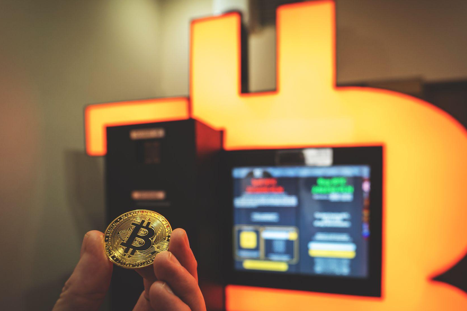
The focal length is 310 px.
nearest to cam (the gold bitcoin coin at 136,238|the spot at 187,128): the gold bitcoin coin at 136,238
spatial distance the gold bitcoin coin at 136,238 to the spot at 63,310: 4.9 cm
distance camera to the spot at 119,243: 17.5 cm
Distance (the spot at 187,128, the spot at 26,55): 13.7 cm
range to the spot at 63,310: 16.0 cm
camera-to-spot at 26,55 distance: 24.6 cm
